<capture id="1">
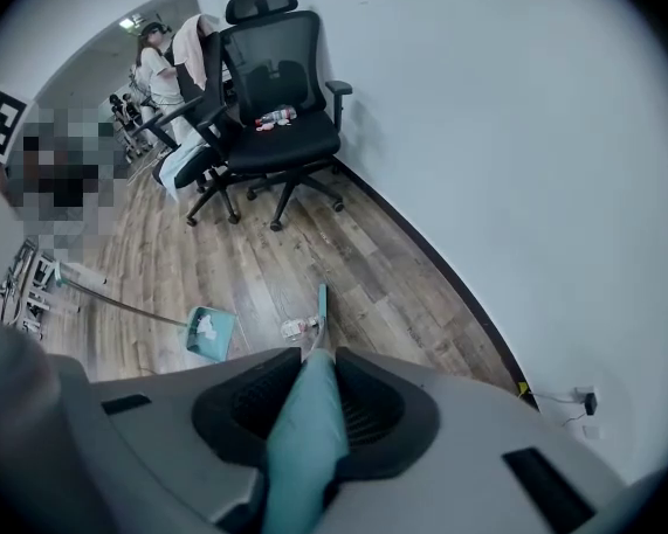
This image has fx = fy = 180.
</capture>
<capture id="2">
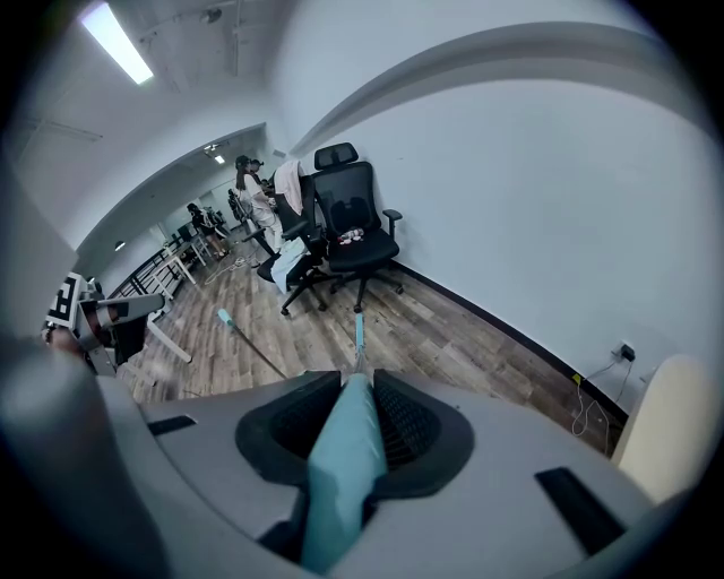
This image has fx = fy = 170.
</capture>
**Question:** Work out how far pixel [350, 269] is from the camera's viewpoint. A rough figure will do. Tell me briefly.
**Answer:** The z-distance from the camera to pixel [350, 269] is 114 centimeters.

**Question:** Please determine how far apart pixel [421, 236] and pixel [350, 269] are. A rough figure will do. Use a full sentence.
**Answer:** The direct distance between pixel [421, 236] and pixel [350, 269] works out to 59 centimeters.

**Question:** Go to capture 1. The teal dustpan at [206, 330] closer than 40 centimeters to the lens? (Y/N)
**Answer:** N.

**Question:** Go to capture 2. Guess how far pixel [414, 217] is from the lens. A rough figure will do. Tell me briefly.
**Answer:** In camera coordinates, pixel [414, 217] has a depth of 117 centimeters.

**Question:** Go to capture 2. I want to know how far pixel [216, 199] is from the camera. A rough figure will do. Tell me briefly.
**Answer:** The camera sees pixel [216, 199] at a depth of 407 centimeters.

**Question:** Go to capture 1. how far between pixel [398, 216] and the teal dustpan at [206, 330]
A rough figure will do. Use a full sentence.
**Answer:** The segment joining pixel [398, 216] and the teal dustpan at [206, 330] has a length of 118 centimeters.

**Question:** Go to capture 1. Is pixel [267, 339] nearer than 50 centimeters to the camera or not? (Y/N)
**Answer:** N.

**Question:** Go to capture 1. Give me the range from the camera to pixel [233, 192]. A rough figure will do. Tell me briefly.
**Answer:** The photo places pixel [233, 192] at a depth of 118 centimeters.

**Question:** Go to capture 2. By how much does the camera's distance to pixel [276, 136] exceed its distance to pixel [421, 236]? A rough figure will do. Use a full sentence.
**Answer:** Pixel [276, 136] is more remote from the camera than pixel [421, 236] by 84 centimeters.

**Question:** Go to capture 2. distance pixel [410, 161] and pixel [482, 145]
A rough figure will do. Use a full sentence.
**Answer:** Taking depth into account, pixel [410, 161] and pixel [482, 145] are 48 centimeters apart.

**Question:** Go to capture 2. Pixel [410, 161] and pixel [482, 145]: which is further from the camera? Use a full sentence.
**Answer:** Of pixel [410, 161] and pixel [482, 145], the more remote from the camera is pixel [410, 161].

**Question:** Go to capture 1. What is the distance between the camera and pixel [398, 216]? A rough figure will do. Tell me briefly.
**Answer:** Pixel [398, 216] sits 93 centimeters from the camera.

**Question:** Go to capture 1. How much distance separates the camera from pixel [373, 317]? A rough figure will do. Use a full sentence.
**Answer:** The estimated depth of pixel [373, 317] from the camera is 77 centimeters.

